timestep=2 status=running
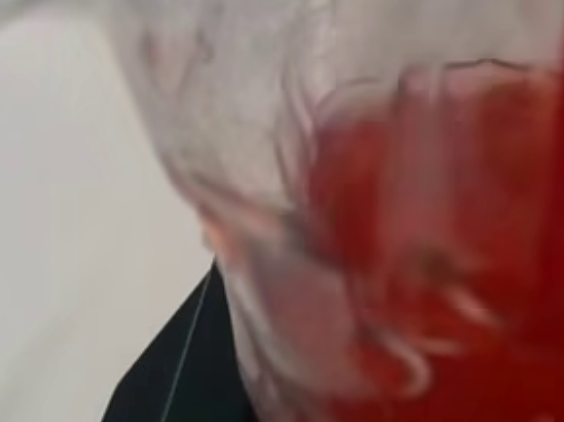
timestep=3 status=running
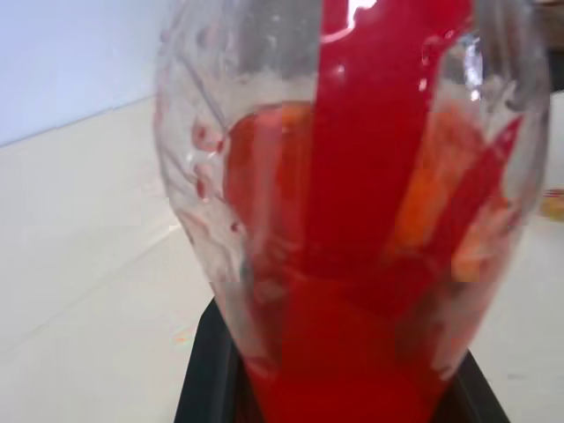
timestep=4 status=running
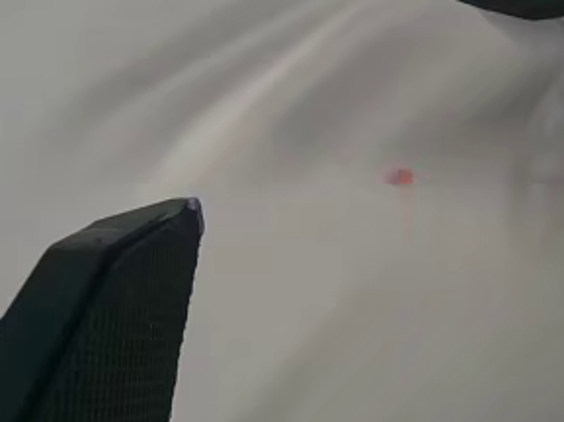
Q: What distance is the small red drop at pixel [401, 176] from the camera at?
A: 10.2 inches.
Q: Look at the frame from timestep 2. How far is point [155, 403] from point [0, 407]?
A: 4.2 inches.
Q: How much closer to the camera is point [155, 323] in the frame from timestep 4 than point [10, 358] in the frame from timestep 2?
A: 3.2 inches.
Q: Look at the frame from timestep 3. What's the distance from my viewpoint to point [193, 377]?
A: 2.5 inches.
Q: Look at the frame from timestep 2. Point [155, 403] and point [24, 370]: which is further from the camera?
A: Point [24, 370].
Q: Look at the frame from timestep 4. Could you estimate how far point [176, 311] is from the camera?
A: 3.8 inches.
